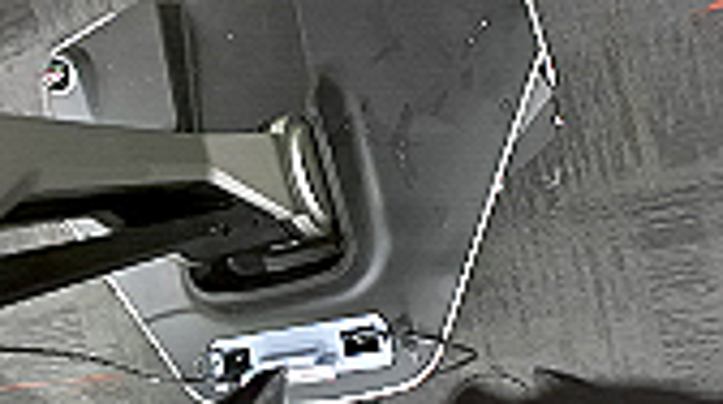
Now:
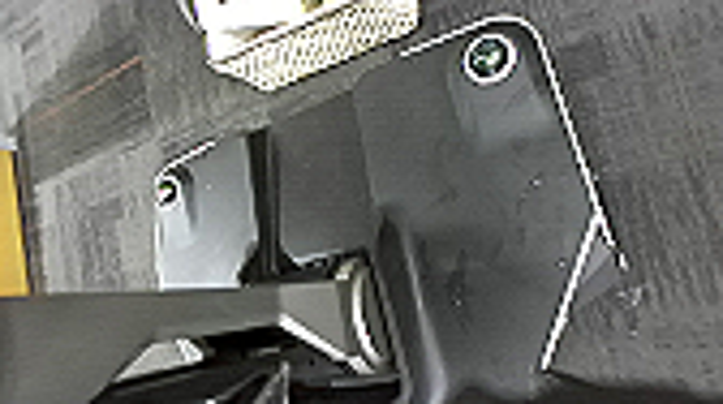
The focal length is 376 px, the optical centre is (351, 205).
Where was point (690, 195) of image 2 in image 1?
[607, 75]
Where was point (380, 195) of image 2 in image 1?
[315, 53]
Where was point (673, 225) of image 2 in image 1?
[591, 106]
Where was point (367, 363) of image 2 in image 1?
[312, 220]
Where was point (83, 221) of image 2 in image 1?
out of view
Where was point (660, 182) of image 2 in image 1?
[582, 66]
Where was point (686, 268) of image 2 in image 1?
[600, 149]
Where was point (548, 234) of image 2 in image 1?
[492, 76]
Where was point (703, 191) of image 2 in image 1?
[618, 69]
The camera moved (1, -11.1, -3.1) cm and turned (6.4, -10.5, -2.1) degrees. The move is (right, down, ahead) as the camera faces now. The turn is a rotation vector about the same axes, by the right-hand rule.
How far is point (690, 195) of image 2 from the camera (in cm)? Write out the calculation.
In image 1: (607, 75)
Lens distortion: small
Without the rotation = (607, 75) rotated by (-6.4, 10.5, 2.1) degrees = (717, 116)
Shift in y = 116 - 195 = -79 px
Pixels from centre = 116 - 205 = -89 px
Depth = (focal length · move down - pixels from centre · move ahead) / shift = (376 · (-11.1) - (-89) · (-3.1)) / (-79) = (-4173.6 - 275.9) / (-79) = -4449.5 / (-79) = 56.3 cm
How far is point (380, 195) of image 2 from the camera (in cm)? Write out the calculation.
In image 1: (315, 53)
Lens distortion: small
Without the rotation = (315, 53) rotated by (-6.4, 10.5, 2.1) degrees = (389, 100)
Shift in y = 100 - 195 = -95 px
Pixels from centre = 100 - 205 = -105 px
Depth = (focal length · move down - pixels from centre · move ahead) / shift = (376 · (-11.1) - (-105) · (-3.1)) / (-95) = (-4173.6 - 325.5) / (-95) = -4499.1 / (-95) = 47.4 cm
